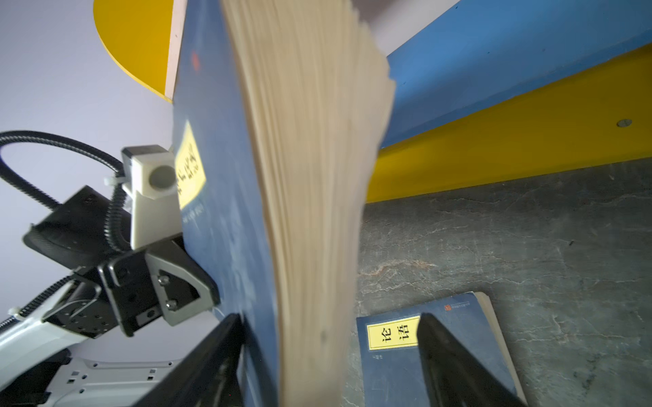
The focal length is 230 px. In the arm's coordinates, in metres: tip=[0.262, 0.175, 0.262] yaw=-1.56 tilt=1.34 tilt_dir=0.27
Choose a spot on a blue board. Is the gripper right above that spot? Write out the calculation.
Blue board: pixel (496, 48)
Spot straight below the gripper: (518, 382)
Offset right in the picture ≈ 0.143 m (measured parallel to the ground, though from here the point appears left of the landing spot)
Offset up in the picture ≈ 0.234 m
Picture right, in the arm's axes = (cos(yaw), sin(yaw)) = (cos(-1.56), sin(-1.56)) = (0.011, -1.000)
Picture up, in the arm's axes = (-sin(yaw), cos(yaw)) = (1.000, 0.011)
Move = offset right × picture right + offset up × picture up = 0.143 × (0.011, -1.000) + 0.234 × (1.000, 0.011) = (0.236, -0.140) m
New position = tip + move = (0.262, 0.175) + (0.236, -0.140) = (0.498, 0.035) m
Length of the move = √(0.236² + (-0.140)²) = 0.274 m
Lined up (within 0.02 m)? 0.274 ≥ 0.02, so no
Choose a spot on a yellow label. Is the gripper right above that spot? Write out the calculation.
Yellow label: pixel (395, 334)
Spot straight below the gripper: (518, 382)
Offset right in the picture ≈ -0.121 m
Offset up in the picture ≈ 0.060 m
Picture right, in the arm's axes = (cos(yaw), sin(yaw)) = (cos(-1.56), sin(-1.56)) = (0.011, -1.000)
Picture up, in the arm's axes = (-sin(yaw), cos(yaw)) = (1.000, 0.011)
Move = offset right × picture right + offset up × picture up = -0.121 × (0.011, -1.000) + 0.060 × (1.000, 0.011) = (0.059, 0.122) m
New position = tip + move = (0.262, 0.175) + (0.059, 0.122) = (0.321, 0.297) m
Length of the move = √(0.059² + 0.122²) = 0.136 m
Lined up (within 0.02 m)? 0.136 ≥ 0.02, so no
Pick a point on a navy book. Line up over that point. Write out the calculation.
Navy book: pixel (392, 375)
Spot straight below the gripper: (518, 382)
Offset right in the picture ≈ -0.139 m
Offset up in the picture ≈ 0.018 m
Picture right, in the arm's axes = (cos(yaw), sin(yaw)) = (cos(-1.56), sin(-1.56)) = (0.011, -1.000)
Picture up, in the arm's axes = (-sin(yaw), cos(yaw)) = (1.000, 0.011)
Move = offset right × picture right + offset up × picture up = -0.139 × (0.011, -1.000) + 0.018 × (1.000, 0.011) = (0.016, 0.139) m
New position = tip + move = (0.262, 0.175) + (0.016, 0.139) = (0.278, 0.314) m
Length of the move = √(0.016² + 0.139²) = 0.140 m
Lined up before moving (within 0.02 m)? 0.140 ≥ 0.02, so no
